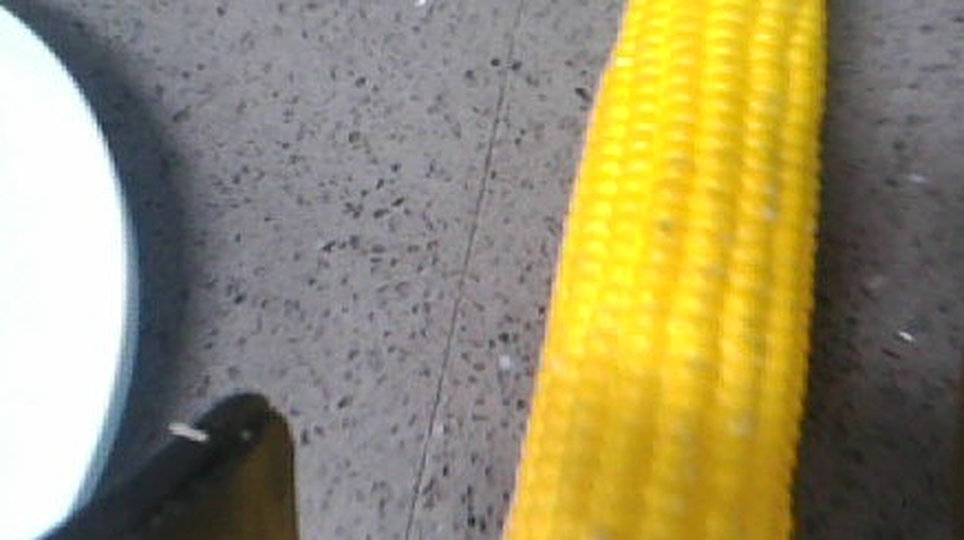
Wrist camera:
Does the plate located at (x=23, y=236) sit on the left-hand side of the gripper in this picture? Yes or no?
yes
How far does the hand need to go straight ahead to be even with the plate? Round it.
Around 0.13 metres forward.
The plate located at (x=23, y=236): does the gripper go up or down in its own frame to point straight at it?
Go down.
